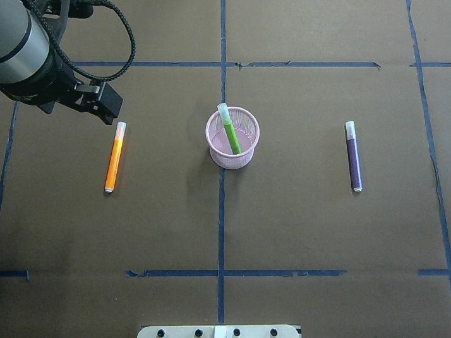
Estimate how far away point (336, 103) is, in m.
0.867
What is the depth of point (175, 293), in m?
0.741
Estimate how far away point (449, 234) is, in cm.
78.6
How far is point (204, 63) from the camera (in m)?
0.898
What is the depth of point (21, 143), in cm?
83.2
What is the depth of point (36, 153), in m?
0.827
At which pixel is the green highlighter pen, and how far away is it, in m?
(223, 110), 0.752 m
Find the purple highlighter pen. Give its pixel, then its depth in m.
(354, 160), 0.818 m
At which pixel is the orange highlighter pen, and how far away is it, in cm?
(120, 131), 84.1 cm
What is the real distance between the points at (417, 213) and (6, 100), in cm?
80.2
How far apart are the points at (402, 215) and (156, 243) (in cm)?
44.0
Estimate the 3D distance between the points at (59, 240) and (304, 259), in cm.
42.9
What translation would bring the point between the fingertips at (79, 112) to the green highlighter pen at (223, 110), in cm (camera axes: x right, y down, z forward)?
20.0, -0.6, 12.7
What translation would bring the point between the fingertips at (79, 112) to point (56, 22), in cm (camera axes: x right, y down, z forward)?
2.6, -9.6, -14.7
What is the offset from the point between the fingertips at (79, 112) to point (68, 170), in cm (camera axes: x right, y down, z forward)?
-8.8, 10.6, 19.3
